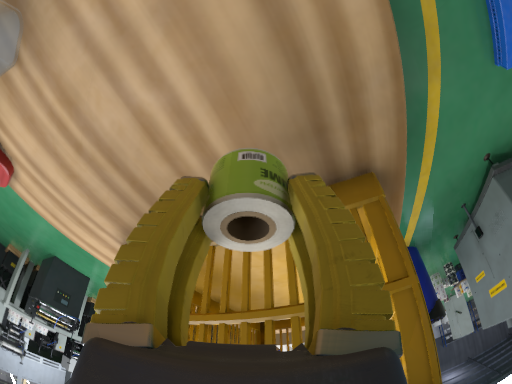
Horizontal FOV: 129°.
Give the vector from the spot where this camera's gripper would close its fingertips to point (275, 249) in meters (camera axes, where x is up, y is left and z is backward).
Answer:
(-0.077, -0.034, -0.190)

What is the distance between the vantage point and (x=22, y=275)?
2458 mm

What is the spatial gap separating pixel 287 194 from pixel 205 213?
0.049m

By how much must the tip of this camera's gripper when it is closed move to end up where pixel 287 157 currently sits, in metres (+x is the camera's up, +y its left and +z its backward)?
(0.045, -0.036, -0.074)

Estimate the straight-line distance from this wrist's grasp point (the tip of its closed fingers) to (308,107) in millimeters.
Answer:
103

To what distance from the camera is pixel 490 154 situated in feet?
3.293

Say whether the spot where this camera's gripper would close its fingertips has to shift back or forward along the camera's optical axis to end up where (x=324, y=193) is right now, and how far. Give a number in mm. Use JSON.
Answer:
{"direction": "back", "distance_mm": 32}

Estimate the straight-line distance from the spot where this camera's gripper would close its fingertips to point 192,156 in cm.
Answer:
10.4

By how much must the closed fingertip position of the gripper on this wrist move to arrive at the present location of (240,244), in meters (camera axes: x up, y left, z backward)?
(-0.024, 0.006, -0.001)

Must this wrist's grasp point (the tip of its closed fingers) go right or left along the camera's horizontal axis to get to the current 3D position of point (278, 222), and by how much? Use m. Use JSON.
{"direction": "right", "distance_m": 0.018}

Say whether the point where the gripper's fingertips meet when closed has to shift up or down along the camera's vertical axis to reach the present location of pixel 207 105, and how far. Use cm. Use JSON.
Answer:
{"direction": "up", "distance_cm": 8.4}

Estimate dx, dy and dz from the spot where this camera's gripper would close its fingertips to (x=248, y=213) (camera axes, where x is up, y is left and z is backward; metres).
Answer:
(-0.001, -0.001, 0.023)

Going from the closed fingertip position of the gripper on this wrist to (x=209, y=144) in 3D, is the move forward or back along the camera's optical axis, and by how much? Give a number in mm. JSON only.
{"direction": "forward", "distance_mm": 63}

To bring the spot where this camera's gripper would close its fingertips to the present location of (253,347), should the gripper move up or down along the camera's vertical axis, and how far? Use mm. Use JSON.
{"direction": "down", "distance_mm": 31}

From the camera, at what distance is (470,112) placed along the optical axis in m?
0.821

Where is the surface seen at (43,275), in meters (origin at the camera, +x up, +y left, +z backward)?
(-1.163, 2.960, -2.008)

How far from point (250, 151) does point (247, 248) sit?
65mm

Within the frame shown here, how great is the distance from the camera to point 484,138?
3.026 feet

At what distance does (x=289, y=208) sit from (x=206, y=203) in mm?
47

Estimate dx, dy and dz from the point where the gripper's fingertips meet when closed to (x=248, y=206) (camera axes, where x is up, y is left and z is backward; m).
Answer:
(0.003, -0.001, 0.026)
